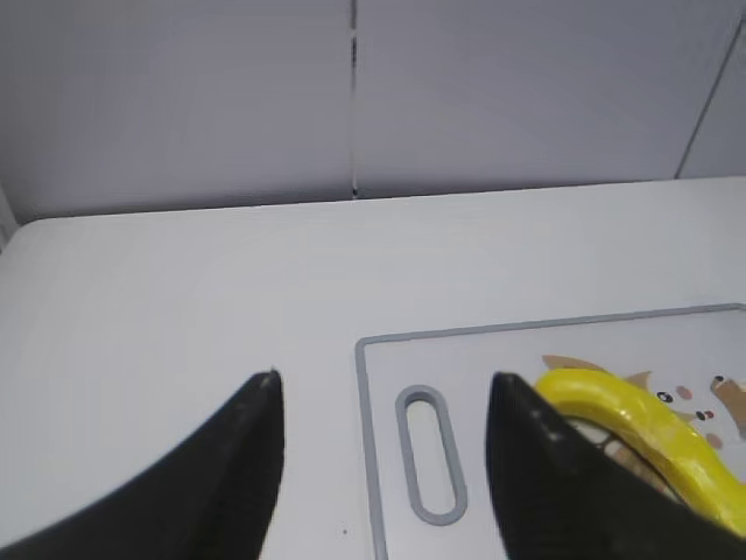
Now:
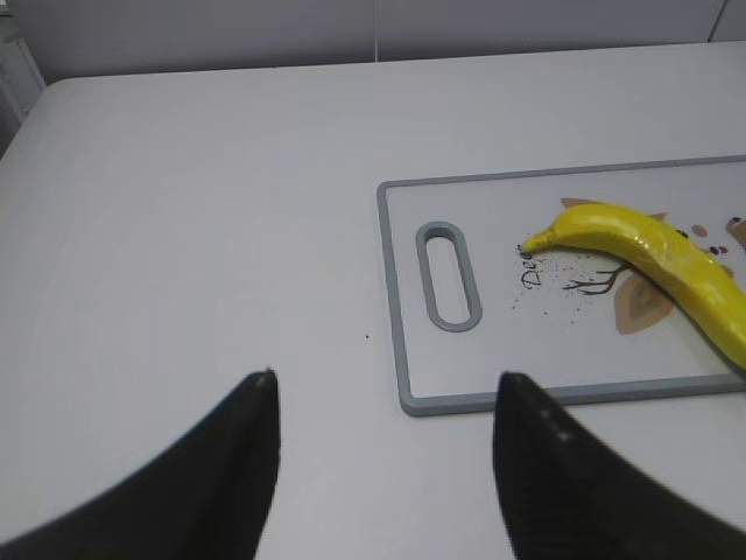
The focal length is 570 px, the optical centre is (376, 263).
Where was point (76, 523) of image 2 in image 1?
on the gripper
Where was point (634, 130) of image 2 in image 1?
[609, 275]
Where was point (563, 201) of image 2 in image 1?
[545, 359]
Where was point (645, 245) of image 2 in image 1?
[626, 416]
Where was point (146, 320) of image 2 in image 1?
hidden
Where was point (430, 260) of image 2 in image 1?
[411, 432]
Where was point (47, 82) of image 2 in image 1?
[18, 223]
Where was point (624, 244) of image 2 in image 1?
[606, 414]
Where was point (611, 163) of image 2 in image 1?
[589, 314]
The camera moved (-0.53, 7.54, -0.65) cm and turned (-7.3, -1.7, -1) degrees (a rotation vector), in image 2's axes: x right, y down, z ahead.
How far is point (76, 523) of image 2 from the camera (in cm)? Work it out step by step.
Match in image 1: it moves with the camera, so can't triangulate
Depth ≈ 6.8 cm
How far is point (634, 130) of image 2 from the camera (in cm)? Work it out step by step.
Match in image 1: (609, 275)
Lens distortion: small
With the camera's turn undone = (609, 275) rotated by (7.3, 1.7, 1) degrees = (631, 206)
Disparity in y = 206 - 130 = 76 px
Pixels from centre = 206 - 263 = -57 px
Depth = (focal length * move down - pixels from centre * move ahead) / disparity = (570 * 7.54 - (-57) * (-0.65)) / 76 = (4297.8 - 37.05) / 76 = 4260.75 / 76 = 56.1 cm
